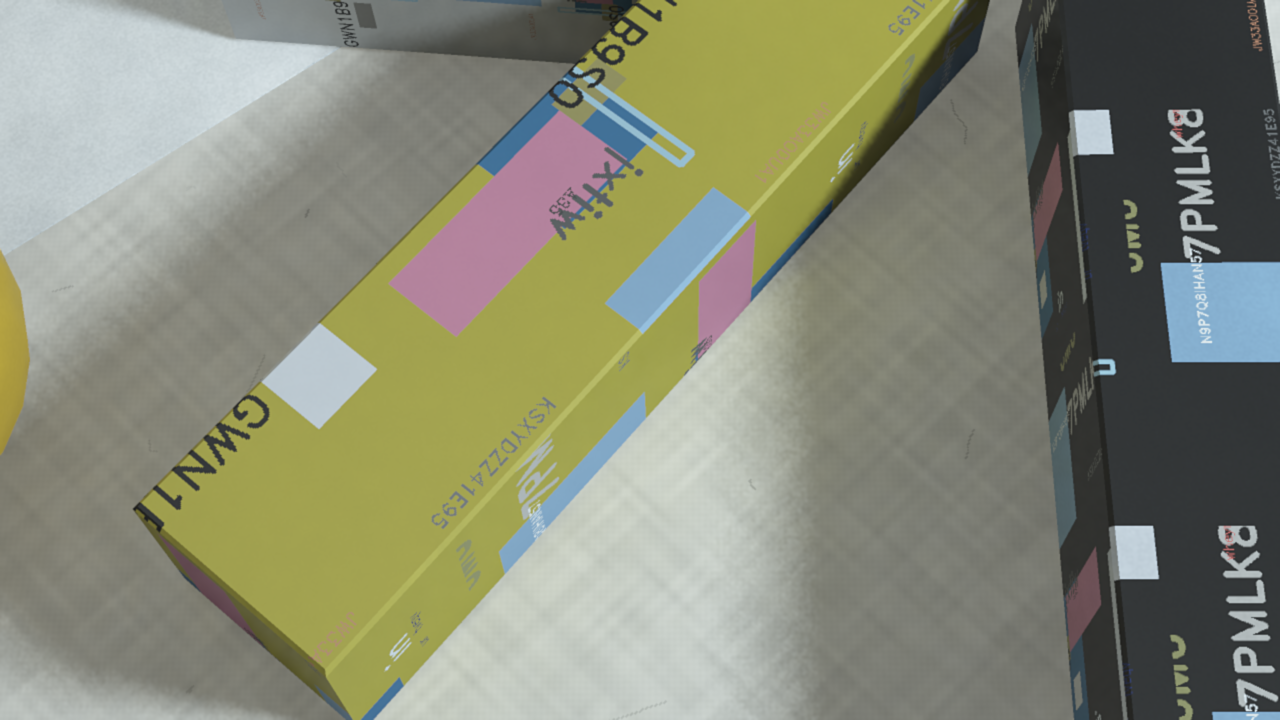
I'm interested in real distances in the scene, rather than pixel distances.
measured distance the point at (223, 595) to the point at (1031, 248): 16.9 cm
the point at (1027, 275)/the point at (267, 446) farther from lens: The point at (1027, 275)
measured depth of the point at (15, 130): 40.2 cm
